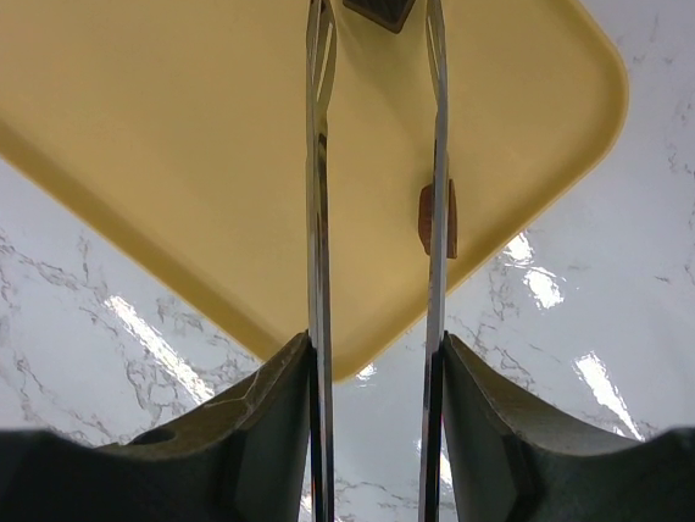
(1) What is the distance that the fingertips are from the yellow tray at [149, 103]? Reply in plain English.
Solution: The distance separating the yellow tray at [149, 103] from the fingertips is 6.4 in.
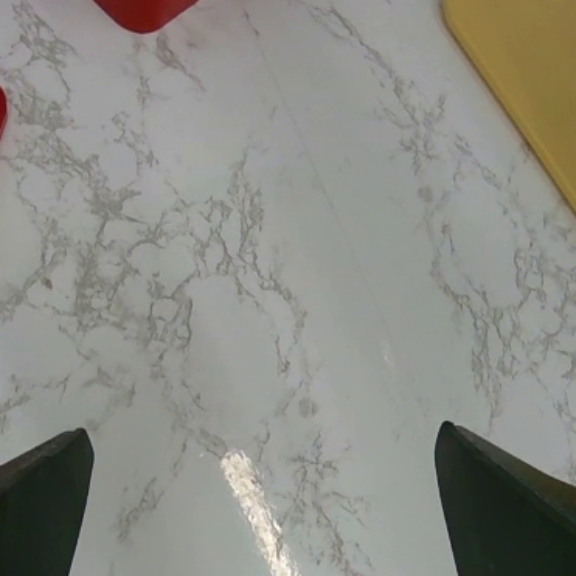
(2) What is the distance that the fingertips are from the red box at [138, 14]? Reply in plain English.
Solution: The distance separating the red box at [138, 14] from the fingertips is 14.2 in.
